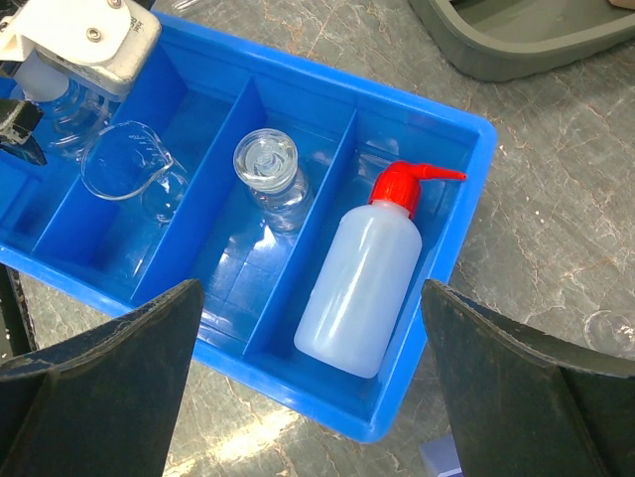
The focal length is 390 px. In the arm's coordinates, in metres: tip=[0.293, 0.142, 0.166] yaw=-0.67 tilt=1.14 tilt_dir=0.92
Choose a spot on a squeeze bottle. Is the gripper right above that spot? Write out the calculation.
Squeeze bottle: at (351, 312)
Going straight down, the gripper lands at: (321, 315)
Error right in the image ≈ 0.019 m
Error up in the image ≈ 0.001 m
Image right, in the arm's axes = (cos(yaw), sin(yaw)) = (cos(-0.67), sin(-0.67)) = (0.784, -0.621)
Image up, in the arm's axes = (-sin(yaw), cos(yaw)) = (0.621, 0.784)
Move = error right · image right + error up · image up = 0.019 · (0.784, -0.621) + 0.001 · (0.621, 0.784) = (0.016, -0.011) m
New position = tip + move = (0.293, 0.142) + (0.016, -0.011) = (0.309, 0.131) m
Distance to move = √(0.016² + (-0.011)²) = 0.019 m
Lined up (within 0.02 m)? 0.019 < 0.02, so yes
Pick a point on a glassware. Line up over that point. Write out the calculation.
Glassware: at (126, 163)
Going straight down, the gripper lands at: (321, 315)
Error right in the image ≈ -0.154 m
Error up in the image ≈ 0.123 m
Image right, in the arm's axes = (cos(yaw), sin(yaw)) = (cos(-0.67), sin(-0.67)) = (0.784, -0.621)
Image up, in the arm's axes = (-sin(yaw), cos(yaw)) = (0.621, 0.784)
Move = error right · image right + error up · image up = -0.154 · (0.784, -0.621) + 0.123 · (0.621, 0.784) = (-0.044, 0.192) m
New position = tip + move = (0.293, 0.142) + (-0.044, 0.192) = (0.249, 0.334) m
Distance to move = √((-0.044)² + 0.192²) = 0.197 m
Lined up already (within 0.02 m)? 0.197 ≥ 0.02, so no
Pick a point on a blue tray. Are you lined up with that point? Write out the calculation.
Blue tray: at (210, 86)
Going straight down, the gripper lands at: (321, 315)
Error right in the image ≈ -0.091 m
Error up in the image ≈ 0.193 m
Image right, in the arm's axes = (cos(yaw), sin(yaw)) = (cos(-0.67), sin(-0.67)) = (0.784, -0.621)
Image up, in the arm's axes = (-sin(yaw), cos(yaw)) = (0.621, 0.784)
Move = error right · image right + error up · image up = -0.091 · (0.784, -0.621) + 0.193 · (0.621, 0.784) = (0.049, 0.208) m
New position = tip + move = (0.293, 0.142) + (0.049, 0.208) = (0.342, 0.350) m
Distance to move = √(0.049² + 0.208²) = 0.214 m
Lined up (within 0.02 m)? 0.214 ≥ 0.02, so no
